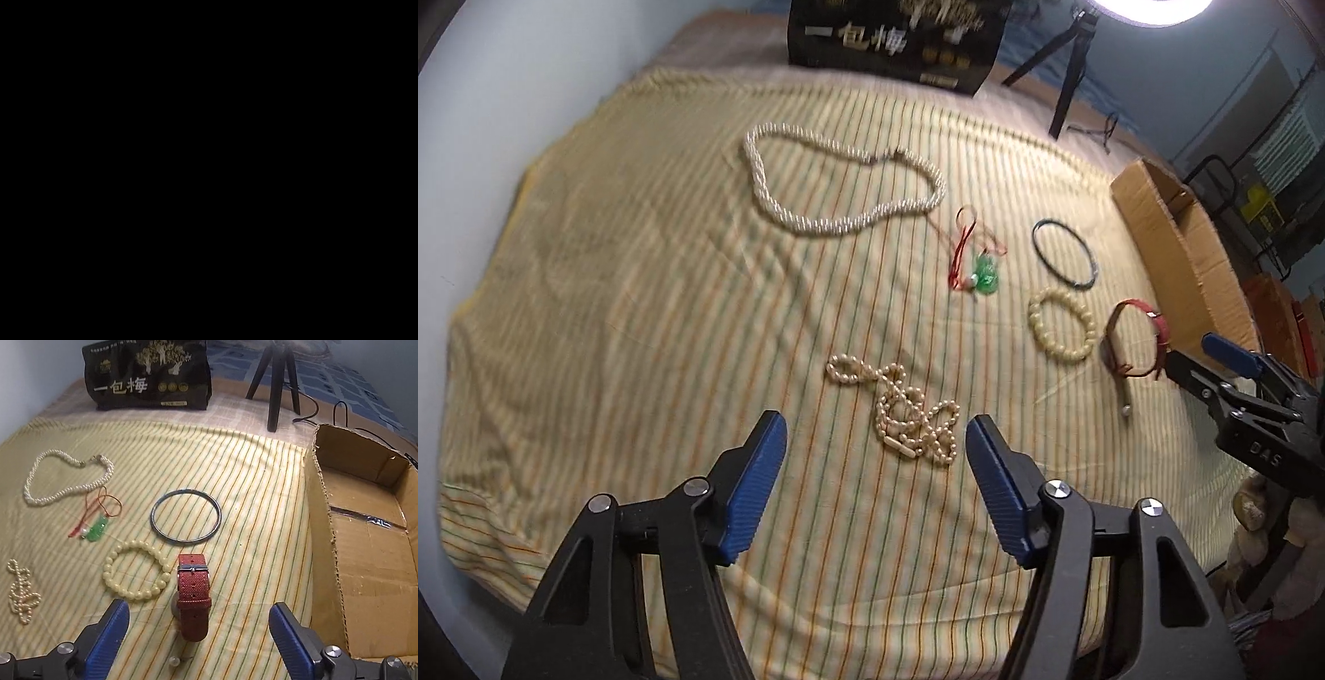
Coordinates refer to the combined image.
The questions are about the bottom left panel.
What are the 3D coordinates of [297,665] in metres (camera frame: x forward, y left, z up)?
(0.068, -0.035, -0.056)

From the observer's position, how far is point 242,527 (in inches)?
8.97

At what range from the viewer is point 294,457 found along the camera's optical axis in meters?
0.30

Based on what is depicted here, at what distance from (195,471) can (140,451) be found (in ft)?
0.29

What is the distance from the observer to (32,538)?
0.21 m

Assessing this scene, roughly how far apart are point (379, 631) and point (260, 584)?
5.19 inches

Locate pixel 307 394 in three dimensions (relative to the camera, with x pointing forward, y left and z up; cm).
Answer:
(54.2, -27.0, 32.5)

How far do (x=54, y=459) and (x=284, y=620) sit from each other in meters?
0.37

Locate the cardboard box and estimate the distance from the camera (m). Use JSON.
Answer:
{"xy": [380, 565], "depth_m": 0.197}

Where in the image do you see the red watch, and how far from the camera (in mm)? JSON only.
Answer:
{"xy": [192, 595], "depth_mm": 131}

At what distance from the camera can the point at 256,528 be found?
227 millimetres

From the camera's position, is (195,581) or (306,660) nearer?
(306,660)

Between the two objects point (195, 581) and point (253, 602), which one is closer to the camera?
point (195, 581)

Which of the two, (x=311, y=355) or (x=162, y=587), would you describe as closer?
(x=162, y=587)

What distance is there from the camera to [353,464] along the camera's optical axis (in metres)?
0.28

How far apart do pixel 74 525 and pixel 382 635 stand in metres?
0.34

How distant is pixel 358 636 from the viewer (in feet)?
0.49

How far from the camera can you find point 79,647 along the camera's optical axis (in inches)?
2.49

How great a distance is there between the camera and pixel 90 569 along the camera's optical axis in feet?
0.64
